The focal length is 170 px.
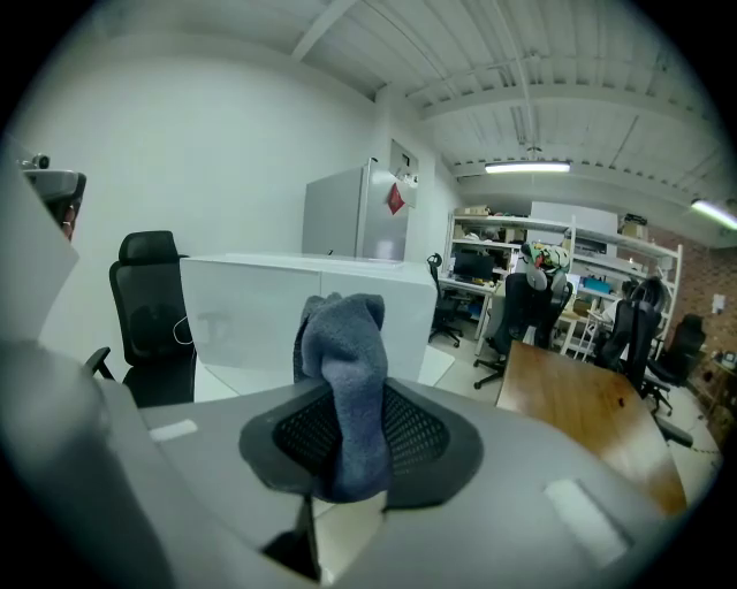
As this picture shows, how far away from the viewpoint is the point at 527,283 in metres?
0.912

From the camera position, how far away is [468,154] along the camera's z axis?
2191 millimetres

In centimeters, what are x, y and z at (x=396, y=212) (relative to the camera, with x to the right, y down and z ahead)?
(18.3, -50.3, 101.7)

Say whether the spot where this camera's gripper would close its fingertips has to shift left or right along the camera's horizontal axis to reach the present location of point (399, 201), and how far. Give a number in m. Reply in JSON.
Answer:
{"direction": "right", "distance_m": 0.198}

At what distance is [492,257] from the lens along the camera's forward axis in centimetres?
220.6

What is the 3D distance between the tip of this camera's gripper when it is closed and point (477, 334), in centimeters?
265.7

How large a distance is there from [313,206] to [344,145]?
76.3 cm

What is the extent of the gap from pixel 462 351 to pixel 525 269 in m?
1.292

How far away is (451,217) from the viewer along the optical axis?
2.741m

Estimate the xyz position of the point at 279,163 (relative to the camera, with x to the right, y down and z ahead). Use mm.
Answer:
(-610, -894, 963)

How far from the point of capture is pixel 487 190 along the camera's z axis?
256.2 cm

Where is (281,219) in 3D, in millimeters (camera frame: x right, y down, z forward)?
(-600, -516, 1090)

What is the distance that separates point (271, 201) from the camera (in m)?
1.010

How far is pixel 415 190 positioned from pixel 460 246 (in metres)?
1.987

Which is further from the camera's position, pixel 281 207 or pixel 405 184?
pixel 405 184

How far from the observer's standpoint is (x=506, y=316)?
1.095m

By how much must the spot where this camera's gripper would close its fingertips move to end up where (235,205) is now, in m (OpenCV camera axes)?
(-0.818, -0.601, 0.758)

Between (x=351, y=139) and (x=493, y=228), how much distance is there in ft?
10.394

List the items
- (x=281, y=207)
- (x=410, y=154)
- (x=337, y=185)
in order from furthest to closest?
(x=410, y=154) → (x=281, y=207) → (x=337, y=185)

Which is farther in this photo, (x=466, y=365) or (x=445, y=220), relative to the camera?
(x=445, y=220)

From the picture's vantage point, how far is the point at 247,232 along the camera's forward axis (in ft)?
3.153

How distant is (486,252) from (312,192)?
353.9 centimetres

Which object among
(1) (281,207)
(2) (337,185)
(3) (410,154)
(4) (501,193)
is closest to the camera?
(2) (337,185)

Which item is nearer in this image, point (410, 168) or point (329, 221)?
point (329, 221)

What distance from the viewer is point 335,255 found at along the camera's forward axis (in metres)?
0.922

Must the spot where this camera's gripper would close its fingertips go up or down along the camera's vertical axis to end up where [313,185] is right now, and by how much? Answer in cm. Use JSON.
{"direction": "up", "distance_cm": 75.8}

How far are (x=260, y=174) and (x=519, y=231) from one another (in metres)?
3.483
